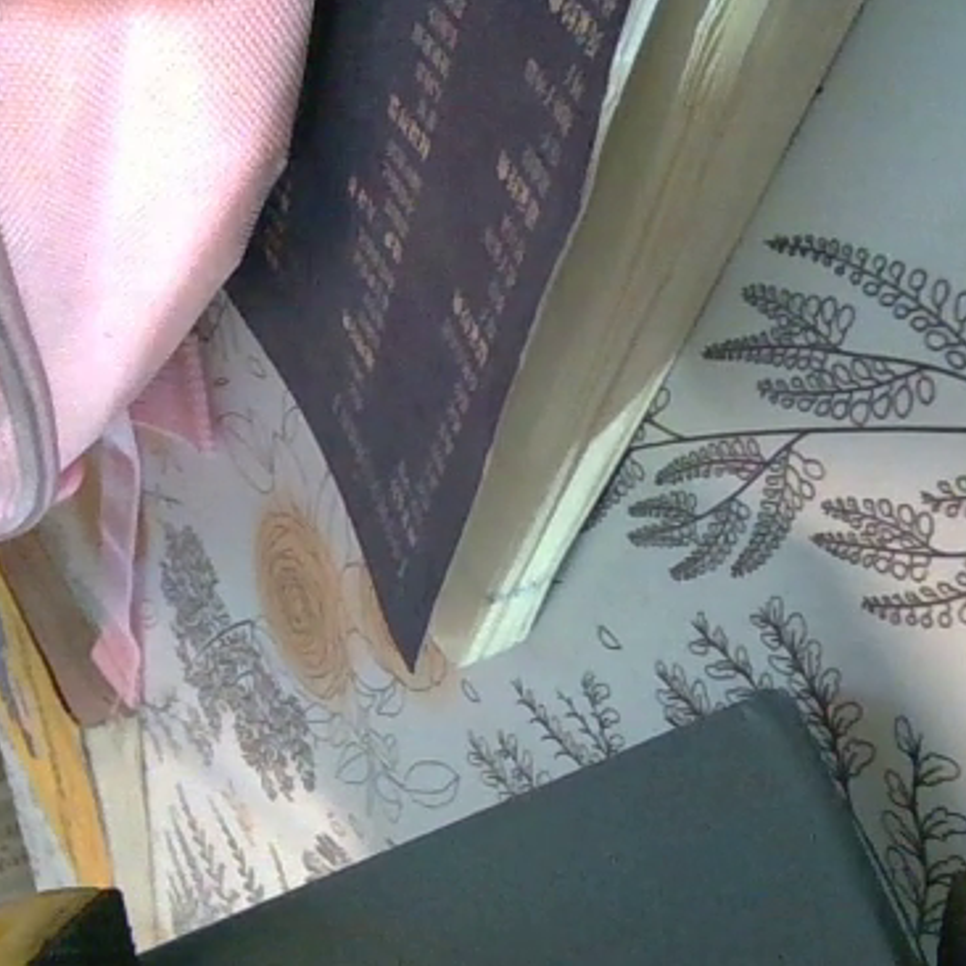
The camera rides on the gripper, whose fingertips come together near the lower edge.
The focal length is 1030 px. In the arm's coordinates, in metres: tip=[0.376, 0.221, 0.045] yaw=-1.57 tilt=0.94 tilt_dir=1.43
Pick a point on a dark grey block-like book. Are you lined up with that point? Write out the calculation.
Dark grey block-like book: at (566, 882)
Going straight down, the gripper lands at: (542, 926)
Gap right in the picture ≈ -0.001 m
Gap up in the picture ≈ 0.002 m
Picture right, in the arm's axes = (cos(yaw), sin(yaw)) = (cos(-1.57), sin(-1.57)) = (0.001, -1.000)
Picture up, in the arm's axes = (-sin(yaw), cos(yaw)) = (1.000, 0.001)
Move = gap right · picture right + gap up · picture up = -0.001 · (0.001, -1.000) + 0.002 · (1.000, 0.001) = (0.002, 0.001) m
New position = tip + move = (0.376, 0.221) + (0.002, 0.001) = (0.378, 0.222) m
Distance to move = √(0.002² + 0.001²) = 0.002 m
Lined up (within 0.02 m)? 0.002 < 0.02, so yes
